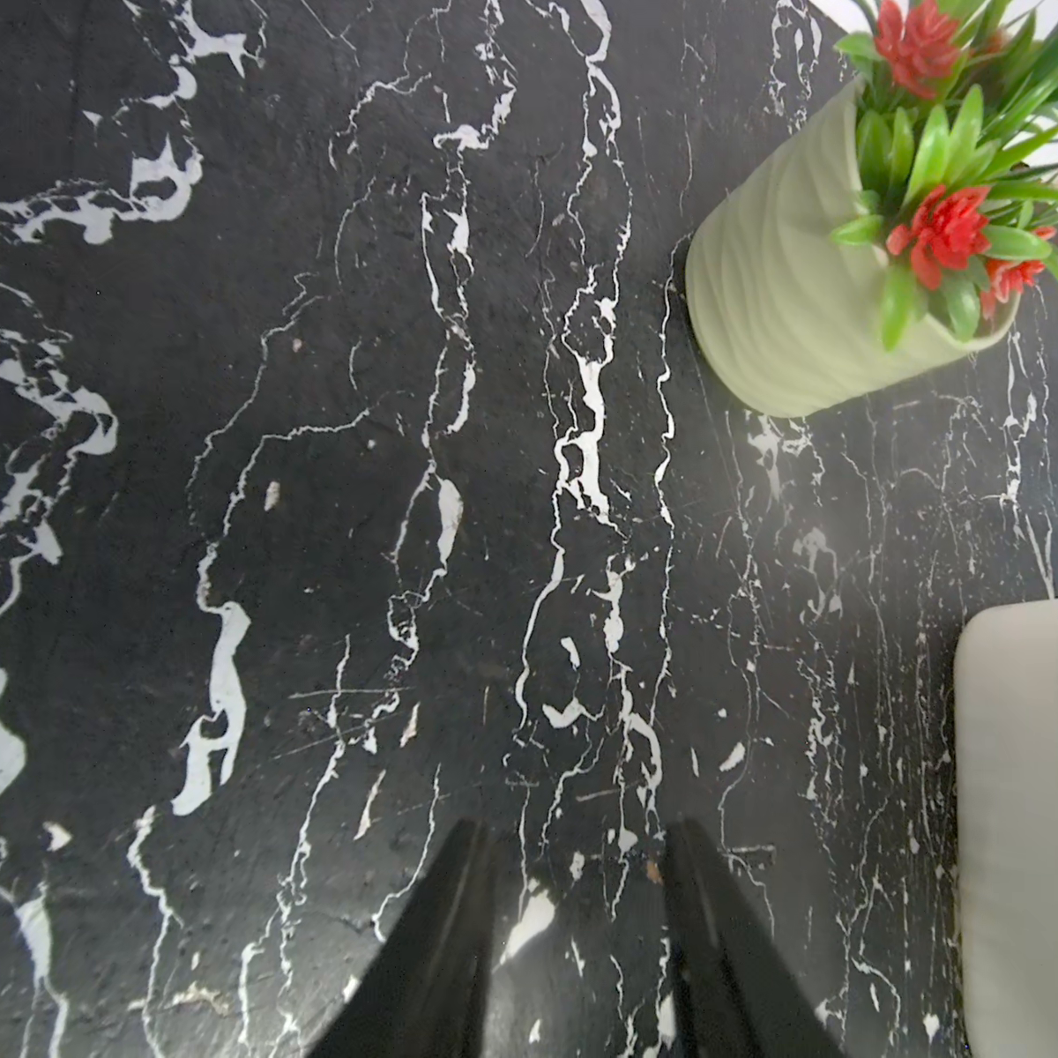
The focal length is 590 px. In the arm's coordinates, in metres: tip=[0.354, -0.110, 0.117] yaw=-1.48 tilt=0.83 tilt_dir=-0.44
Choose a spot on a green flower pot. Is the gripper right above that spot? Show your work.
Green flower pot: pixel (782, 303)
Where the gripper would land: (423, 757)
Offset right in the picture ~ 0.108 m
Offset up in the picture ~ 0.148 m
Picture right, in the arm's axes = (cos(yaw), sin(yaw)) = (cos(-1.48), sin(-1.48)) = (0.091, -0.996)
Picture up, in the arm's axes = (-sin(yaw), cos(yaw)) = (0.996, 0.091)
Move = offset right * picture right + offset up * picture up = 0.108 * (0.091, -0.996) + 0.148 * (0.996, 0.091) = (0.157, -0.094) m
Goal = tip + move = (0.354, -0.110) + (0.157, -0.094) = (0.511, -0.204) m
Length of the move = sqrt(0.157**2 + (-0.094)**2) = 0.183 m
Lined up (within 0.02 m)? 0.183 >= 0.02, so no
